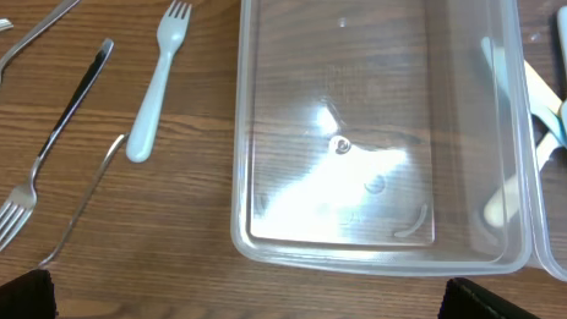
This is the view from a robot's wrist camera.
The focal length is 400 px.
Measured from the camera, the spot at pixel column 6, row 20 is 34 cm away.
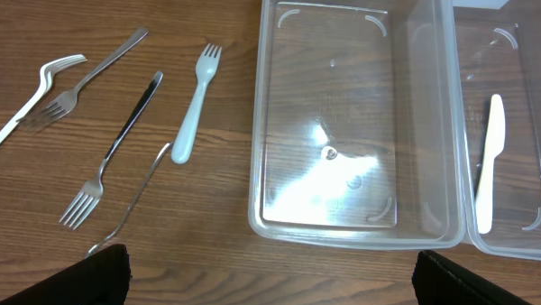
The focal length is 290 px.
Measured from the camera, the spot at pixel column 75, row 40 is 37 cm away.
